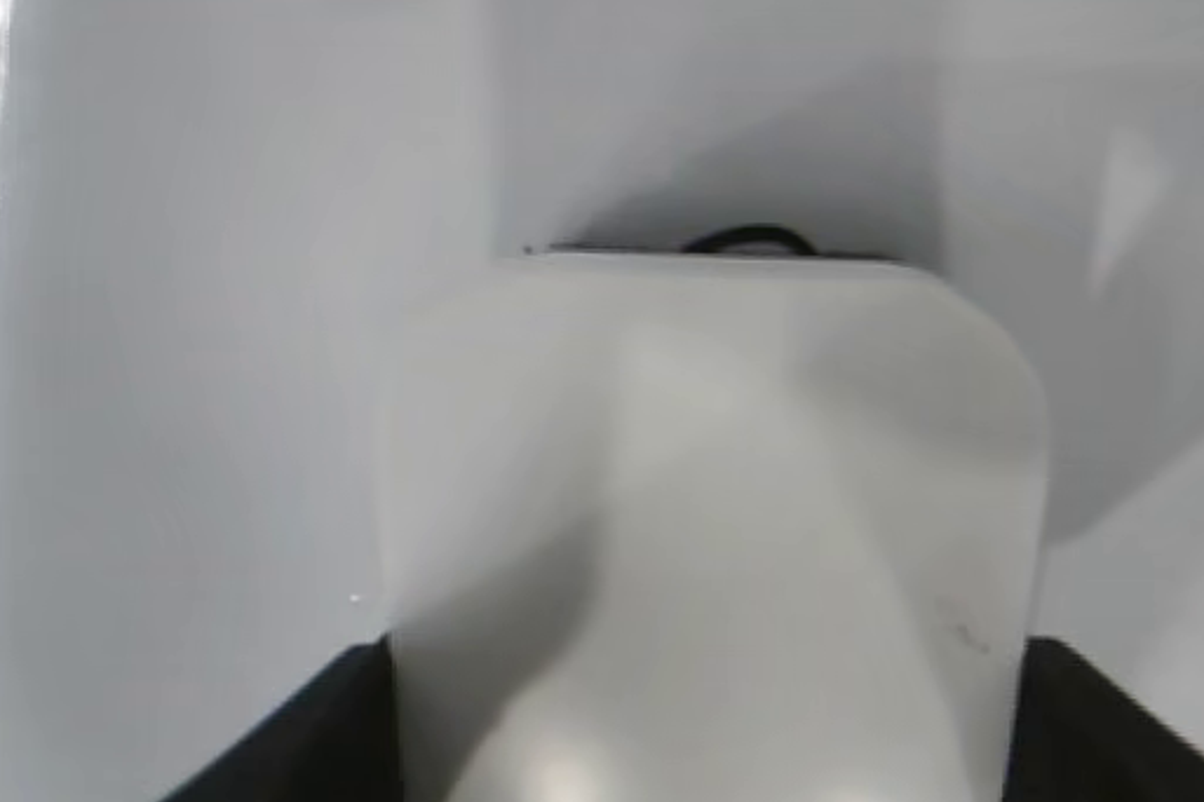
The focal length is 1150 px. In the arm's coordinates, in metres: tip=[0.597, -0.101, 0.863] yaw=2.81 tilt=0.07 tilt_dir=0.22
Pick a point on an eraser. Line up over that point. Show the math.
Eraser: pixel (714, 657)
Where the gripper would land: (698, 717)
Error right in the picture ≈ 0.002 m
Error up in the picture ≈ 0.013 m
Picture right, in the arm's axes = (cos(yaw), sin(yaw)) = (cos(2.81), sin(2.81)) = (-0.946, 0.326)
Picture up, in the arm's axes = (-sin(yaw), cos(yaw)) = (-0.326, -0.946)
Move = error right × picture right + error up × picture up = 0.002 × (-0.946, 0.326) + 0.013 × (-0.326, -0.946) = (-0.006, -0.012) m
Goal = tip + move = (0.597, -0.101) + (-0.006, -0.012) = (0.591, -0.113) m
Distance to move = √((-0.006)² + (-0.012)²) = 0.013 m
Already lined up (within 0.02 m)? 0.013 < 0.02, so yes
